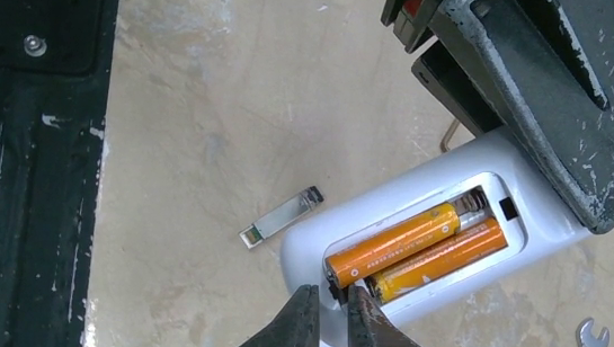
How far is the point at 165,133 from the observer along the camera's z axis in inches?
13.23

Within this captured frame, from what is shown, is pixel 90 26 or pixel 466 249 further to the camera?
pixel 90 26

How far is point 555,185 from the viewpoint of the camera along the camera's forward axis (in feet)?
0.447

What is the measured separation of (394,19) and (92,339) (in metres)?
0.256

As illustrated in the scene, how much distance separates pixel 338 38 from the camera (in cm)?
37.1

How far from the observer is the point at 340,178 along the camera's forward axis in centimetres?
34.4

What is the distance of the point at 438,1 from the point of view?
12.3cm

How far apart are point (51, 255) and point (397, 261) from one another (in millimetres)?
246

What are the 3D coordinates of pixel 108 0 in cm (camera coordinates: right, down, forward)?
(-13.6, -11.9, 35.6)

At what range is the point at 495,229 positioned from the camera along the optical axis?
14.5 centimetres

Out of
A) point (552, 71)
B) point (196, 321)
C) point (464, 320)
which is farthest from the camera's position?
point (464, 320)

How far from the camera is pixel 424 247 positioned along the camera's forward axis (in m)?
0.146

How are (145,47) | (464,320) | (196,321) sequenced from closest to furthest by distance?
(196,321) → (464,320) → (145,47)

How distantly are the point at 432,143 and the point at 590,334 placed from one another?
0.595 ft

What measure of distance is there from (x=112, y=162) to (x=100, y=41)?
0.284ft

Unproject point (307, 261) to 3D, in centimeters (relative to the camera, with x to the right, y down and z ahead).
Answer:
(0.0, 2.7, 15.0)

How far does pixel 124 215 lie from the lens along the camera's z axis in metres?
0.319

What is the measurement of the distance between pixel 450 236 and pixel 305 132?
0.696 ft

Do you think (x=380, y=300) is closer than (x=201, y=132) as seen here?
Yes

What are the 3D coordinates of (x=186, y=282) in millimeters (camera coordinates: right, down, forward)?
(-76, 69, 313)

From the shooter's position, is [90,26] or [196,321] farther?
[90,26]

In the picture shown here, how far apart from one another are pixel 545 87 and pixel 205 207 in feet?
0.784

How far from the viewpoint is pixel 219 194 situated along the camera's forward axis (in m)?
0.330
